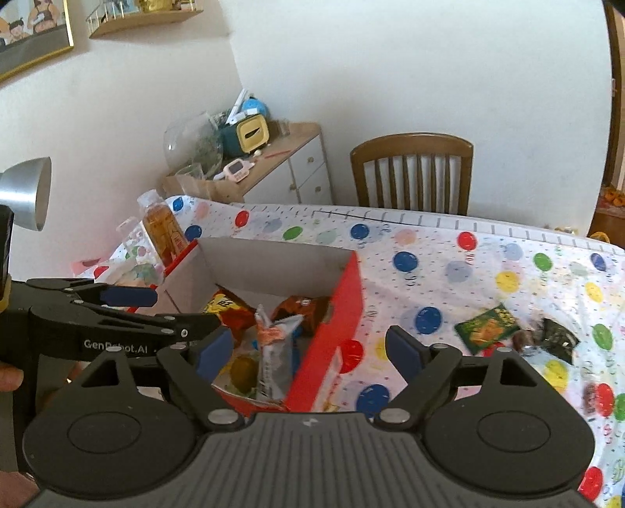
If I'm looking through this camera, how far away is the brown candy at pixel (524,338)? ~11.1in
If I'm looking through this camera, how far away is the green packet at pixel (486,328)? ~12.8in
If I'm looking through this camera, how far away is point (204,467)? ~1.6in
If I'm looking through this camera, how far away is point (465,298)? ~15.2in
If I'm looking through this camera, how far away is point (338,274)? ~15.3in
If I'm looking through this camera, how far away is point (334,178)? ~51.7in
